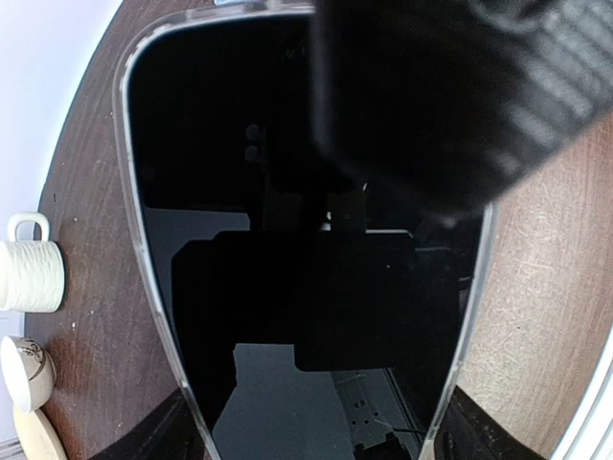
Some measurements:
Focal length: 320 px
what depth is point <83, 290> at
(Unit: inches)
Around 12.9 in
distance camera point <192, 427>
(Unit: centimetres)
Around 7.4 cm
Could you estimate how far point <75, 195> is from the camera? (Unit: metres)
Around 0.346 m
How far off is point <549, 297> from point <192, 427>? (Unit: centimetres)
Around 23.1 cm
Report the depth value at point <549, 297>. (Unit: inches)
Around 7.4 in
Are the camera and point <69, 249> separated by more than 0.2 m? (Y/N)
Y
